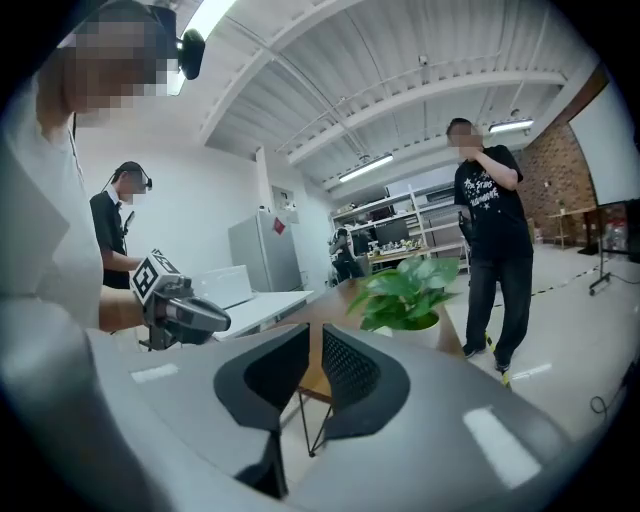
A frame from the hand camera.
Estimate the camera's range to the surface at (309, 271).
2.60 m
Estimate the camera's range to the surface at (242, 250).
1.54 m
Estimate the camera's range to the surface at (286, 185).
2.50 m
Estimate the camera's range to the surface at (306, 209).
2.89 m
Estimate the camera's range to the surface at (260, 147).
2.22 m
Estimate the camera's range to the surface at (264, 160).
2.19 m
